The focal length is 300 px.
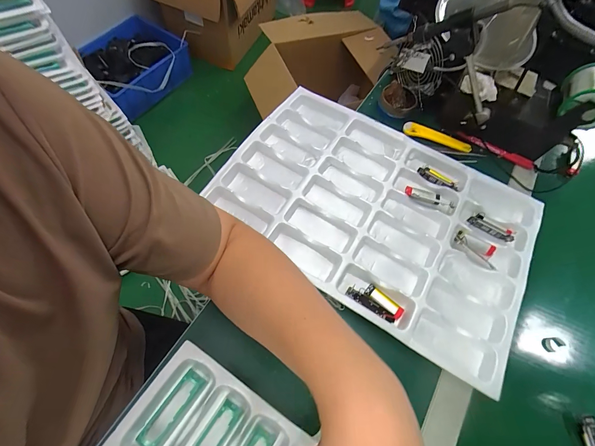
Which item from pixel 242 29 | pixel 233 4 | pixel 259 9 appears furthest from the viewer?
pixel 259 9

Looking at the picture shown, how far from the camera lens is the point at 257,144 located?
1.569 ft

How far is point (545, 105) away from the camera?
1.696 feet

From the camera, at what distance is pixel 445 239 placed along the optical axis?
434 millimetres

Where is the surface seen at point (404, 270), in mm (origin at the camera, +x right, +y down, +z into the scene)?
(152, 68, 419)

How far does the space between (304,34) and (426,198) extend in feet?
4.085

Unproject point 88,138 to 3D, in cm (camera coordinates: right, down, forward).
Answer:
(-14.1, -5.7, 19.8)

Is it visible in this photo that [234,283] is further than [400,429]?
Yes

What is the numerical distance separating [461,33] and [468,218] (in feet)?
0.873

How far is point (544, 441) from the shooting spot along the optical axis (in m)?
0.429

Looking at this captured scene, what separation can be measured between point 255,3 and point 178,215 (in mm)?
2278

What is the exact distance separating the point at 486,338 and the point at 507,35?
466 millimetres

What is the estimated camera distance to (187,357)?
33.6cm

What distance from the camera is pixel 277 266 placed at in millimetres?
286

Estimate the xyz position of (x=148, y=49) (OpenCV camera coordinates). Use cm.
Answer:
(-82.9, -96.4, 163.9)

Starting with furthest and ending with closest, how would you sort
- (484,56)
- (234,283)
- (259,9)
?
(259,9) > (484,56) > (234,283)

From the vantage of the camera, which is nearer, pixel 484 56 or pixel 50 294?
pixel 50 294

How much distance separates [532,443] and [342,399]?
0.477 meters

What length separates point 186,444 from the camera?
0.317 meters

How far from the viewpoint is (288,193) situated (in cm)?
44.6

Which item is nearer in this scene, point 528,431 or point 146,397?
point 146,397

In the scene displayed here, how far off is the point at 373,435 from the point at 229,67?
6.589 ft

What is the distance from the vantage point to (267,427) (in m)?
0.329
